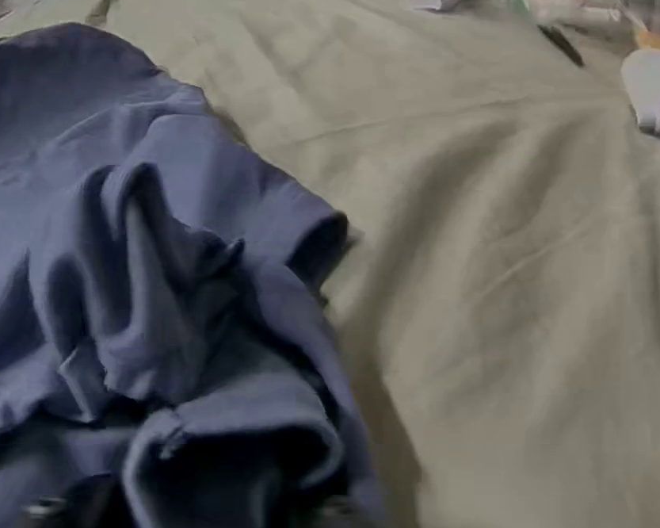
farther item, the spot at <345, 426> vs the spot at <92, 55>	The spot at <92, 55>.
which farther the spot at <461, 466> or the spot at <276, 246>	The spot at <276, 246>.
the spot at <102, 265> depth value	10 centimeters.
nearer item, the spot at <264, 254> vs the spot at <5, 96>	The spot at <264, 254>.
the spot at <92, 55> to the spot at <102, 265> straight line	20 centimeters.
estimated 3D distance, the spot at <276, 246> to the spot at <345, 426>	6 centimeters.
